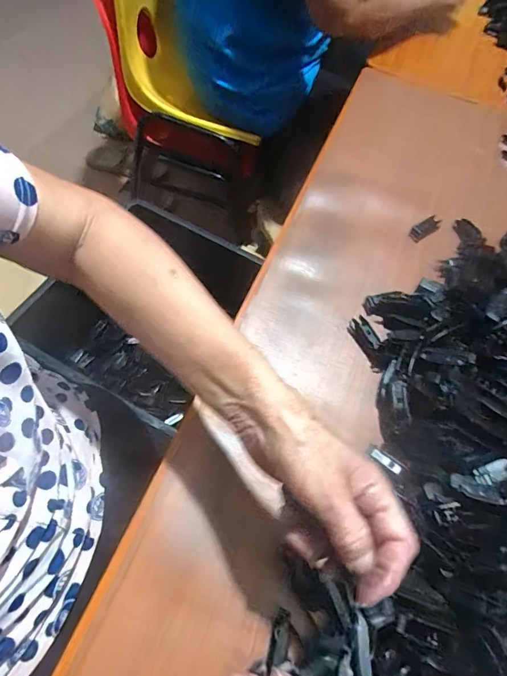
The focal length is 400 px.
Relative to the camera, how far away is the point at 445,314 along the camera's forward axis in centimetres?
44.3

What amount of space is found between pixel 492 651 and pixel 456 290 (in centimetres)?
34.0

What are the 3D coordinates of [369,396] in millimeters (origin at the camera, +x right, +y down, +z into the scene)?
(124, 63, 424)

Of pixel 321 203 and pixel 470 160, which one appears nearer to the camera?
pixel 321 203

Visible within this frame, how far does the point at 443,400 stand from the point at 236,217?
84.2 cm

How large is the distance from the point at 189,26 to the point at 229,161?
26.5cm

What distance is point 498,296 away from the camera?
451 millimetres

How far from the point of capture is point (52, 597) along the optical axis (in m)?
0.370

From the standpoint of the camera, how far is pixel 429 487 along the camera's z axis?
0.348m

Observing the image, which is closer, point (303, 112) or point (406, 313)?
point (406, 313)

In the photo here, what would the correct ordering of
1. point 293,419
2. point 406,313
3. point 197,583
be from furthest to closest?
point 406,313 > point 197,583 > point 293,419

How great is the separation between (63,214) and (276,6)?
69.1cm

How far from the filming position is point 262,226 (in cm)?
108.2

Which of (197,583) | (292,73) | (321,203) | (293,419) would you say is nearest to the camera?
(293,419)

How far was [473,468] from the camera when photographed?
1.108 ft

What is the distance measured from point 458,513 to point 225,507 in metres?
0.200

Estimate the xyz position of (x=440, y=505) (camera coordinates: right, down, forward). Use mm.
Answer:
(160, 144, 339)

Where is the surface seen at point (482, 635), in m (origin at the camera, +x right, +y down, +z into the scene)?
(0.173, 0.225, 0.299)

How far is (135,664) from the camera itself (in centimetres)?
30.1

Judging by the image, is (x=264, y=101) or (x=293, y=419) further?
(x=264, y=101)

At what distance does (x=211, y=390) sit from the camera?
281mm

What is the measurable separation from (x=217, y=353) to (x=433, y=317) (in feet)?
0.936

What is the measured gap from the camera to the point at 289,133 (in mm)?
959
